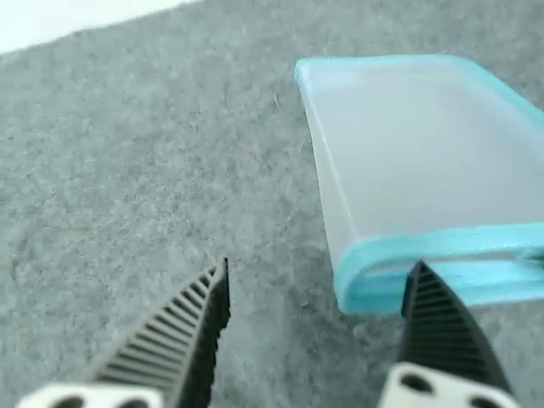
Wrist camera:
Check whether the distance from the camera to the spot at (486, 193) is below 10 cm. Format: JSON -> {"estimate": false}
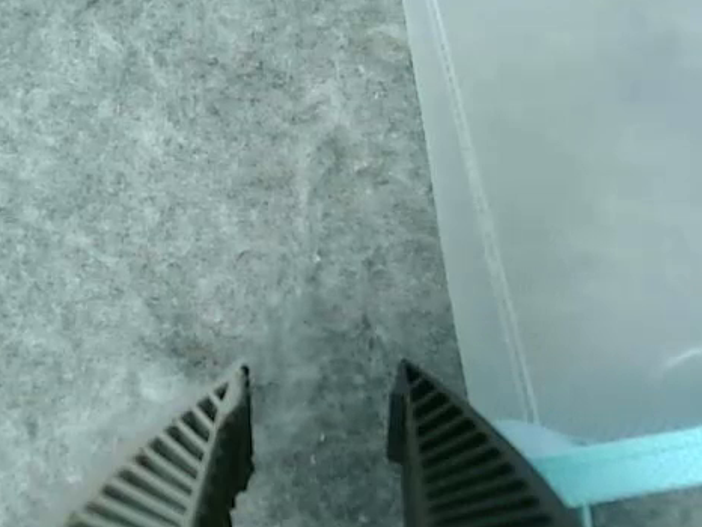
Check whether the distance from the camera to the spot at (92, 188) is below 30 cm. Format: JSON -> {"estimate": true}
